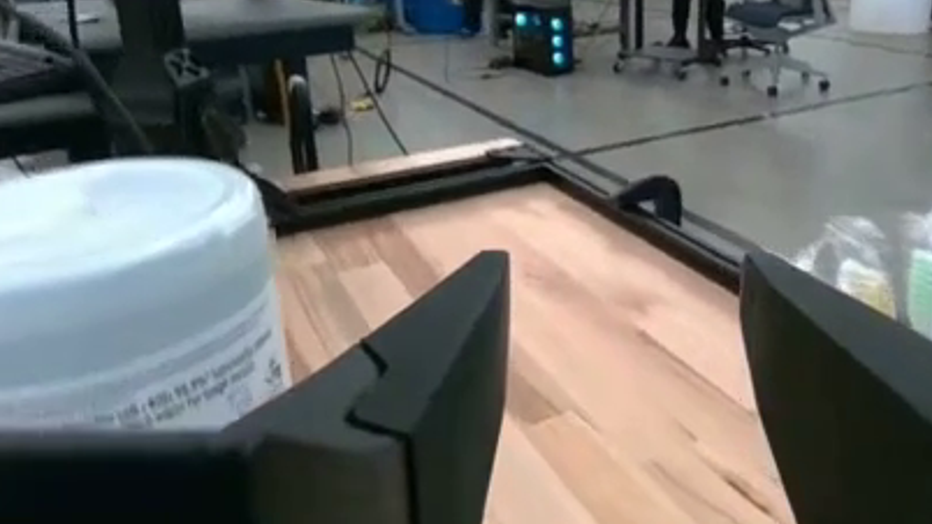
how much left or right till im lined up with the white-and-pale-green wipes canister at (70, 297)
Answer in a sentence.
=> For the fingers to line up with the white-and-pale-green wipes canister at (70, 297), the hand should shift 5.4 inches left.
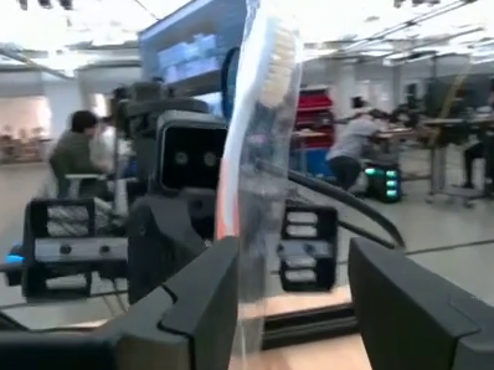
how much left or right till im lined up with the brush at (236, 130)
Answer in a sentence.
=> For the fingers to line up with the brush at (236, 130), the hand should shift 0.7 inches left.
